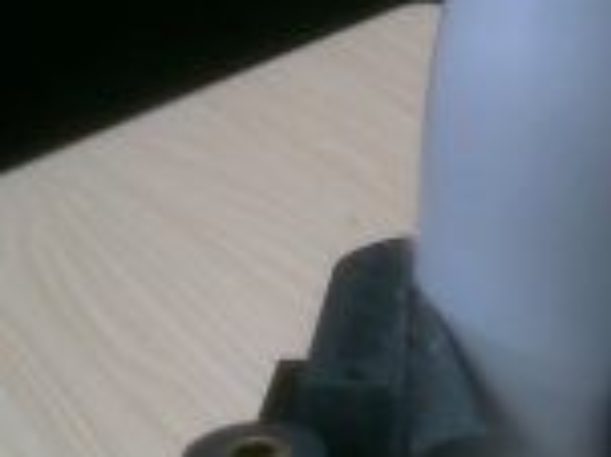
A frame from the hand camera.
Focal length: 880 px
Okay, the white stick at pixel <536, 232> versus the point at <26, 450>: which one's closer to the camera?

The white stick at pixel <536, 232> is the nearer one.

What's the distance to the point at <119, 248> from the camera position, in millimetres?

469mm from the camera.

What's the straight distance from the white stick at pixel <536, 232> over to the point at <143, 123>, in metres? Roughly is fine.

That's roughly 0.50m.

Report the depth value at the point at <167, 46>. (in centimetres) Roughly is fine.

It's about 73cm away.

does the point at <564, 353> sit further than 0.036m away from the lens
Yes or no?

yes

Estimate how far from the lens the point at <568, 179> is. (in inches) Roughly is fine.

Depth: 3in.

